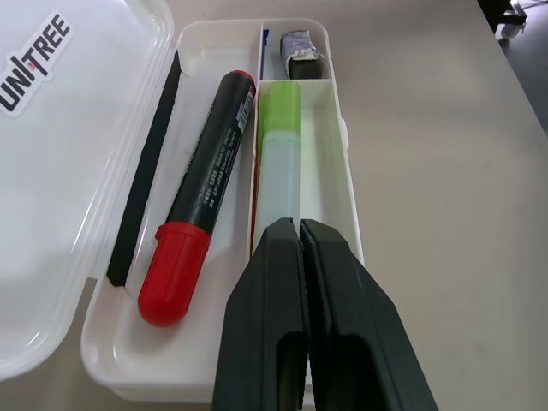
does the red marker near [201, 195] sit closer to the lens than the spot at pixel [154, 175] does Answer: Yes
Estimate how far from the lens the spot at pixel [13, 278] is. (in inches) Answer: Roughly 3.8 inches from the viewpoint.
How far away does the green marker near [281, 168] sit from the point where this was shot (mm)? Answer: It's about 132 millimeters away.
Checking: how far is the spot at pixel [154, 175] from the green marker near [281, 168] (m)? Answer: Roughly 0.061 meters.
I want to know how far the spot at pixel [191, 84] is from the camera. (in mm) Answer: Roughly 193 millimeters.
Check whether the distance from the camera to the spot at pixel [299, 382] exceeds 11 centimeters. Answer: No
